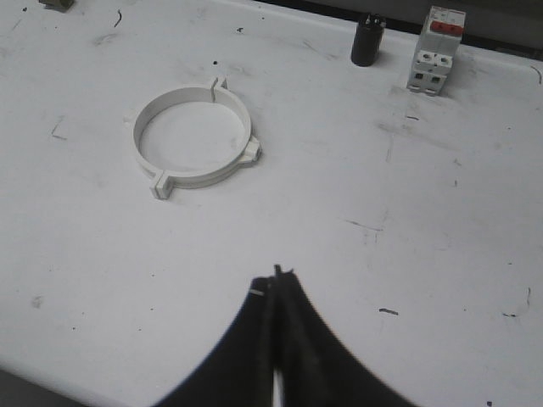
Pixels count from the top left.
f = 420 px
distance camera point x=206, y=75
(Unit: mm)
about 489 mm
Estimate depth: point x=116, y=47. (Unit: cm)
about 51.2 cm
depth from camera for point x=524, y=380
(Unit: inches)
about 12.6 in
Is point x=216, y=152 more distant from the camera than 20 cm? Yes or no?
yes
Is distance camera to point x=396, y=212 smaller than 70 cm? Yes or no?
yes
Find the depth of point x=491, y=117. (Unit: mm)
about 455 mm
